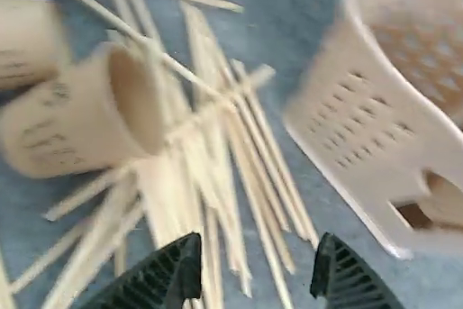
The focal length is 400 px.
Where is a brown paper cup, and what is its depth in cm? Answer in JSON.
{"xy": [88, 119], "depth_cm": 22.3}
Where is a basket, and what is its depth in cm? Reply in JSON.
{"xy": [409, 65], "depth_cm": 25.5}
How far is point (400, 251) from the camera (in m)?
0.297
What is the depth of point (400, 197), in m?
0.233
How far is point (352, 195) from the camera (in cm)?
29.4
